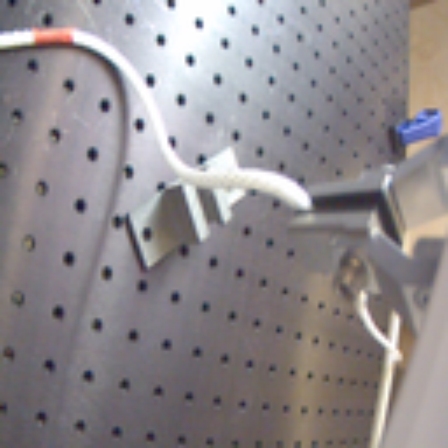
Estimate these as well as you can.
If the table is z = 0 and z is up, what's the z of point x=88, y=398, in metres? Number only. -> 0.00
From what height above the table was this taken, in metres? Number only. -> 0.22
